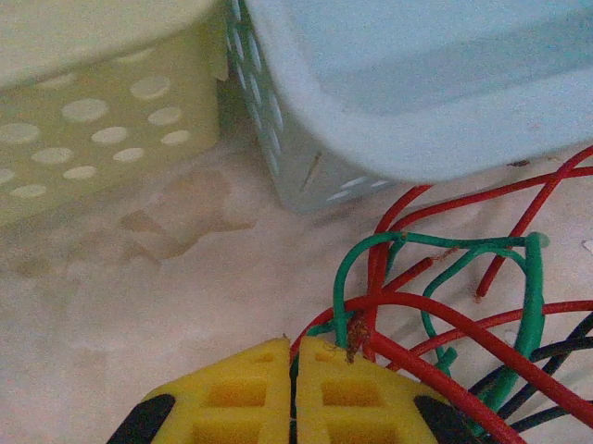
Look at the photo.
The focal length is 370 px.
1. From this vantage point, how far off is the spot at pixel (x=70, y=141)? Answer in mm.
87 mm
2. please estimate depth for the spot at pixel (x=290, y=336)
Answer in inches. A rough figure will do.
5 in
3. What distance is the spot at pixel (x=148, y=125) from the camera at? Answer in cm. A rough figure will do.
10 cm
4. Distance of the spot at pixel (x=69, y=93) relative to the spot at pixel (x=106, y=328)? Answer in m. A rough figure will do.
0.08 m
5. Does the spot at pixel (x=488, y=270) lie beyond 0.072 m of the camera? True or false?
True
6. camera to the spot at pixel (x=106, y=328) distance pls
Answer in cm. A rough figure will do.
12 cm
